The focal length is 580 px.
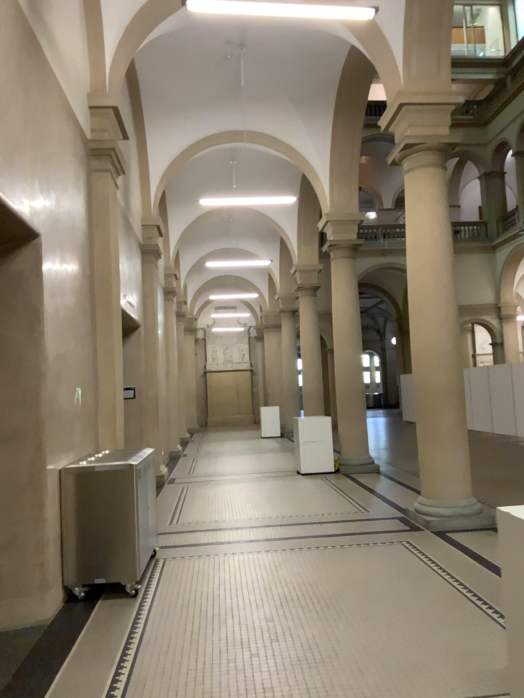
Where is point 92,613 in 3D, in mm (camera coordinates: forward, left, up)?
(4027, 1181, -1850)

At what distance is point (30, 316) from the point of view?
13.5 feet

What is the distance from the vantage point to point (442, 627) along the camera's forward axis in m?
3.54

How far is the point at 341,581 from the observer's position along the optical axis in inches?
174

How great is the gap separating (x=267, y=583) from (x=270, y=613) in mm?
548

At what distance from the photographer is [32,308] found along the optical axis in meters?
4.14

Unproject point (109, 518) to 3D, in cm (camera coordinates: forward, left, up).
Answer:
(444, 118, -131)

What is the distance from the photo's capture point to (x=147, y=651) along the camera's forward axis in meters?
3.44

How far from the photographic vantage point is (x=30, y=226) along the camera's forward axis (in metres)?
4.02

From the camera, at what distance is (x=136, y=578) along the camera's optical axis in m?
4.54

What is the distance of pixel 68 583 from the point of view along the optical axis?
4.33 m

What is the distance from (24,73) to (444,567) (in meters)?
4.75

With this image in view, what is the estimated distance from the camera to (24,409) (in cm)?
407

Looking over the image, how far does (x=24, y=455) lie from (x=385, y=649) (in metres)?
2.67

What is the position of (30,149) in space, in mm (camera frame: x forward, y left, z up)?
(3924, 1575, 1333)
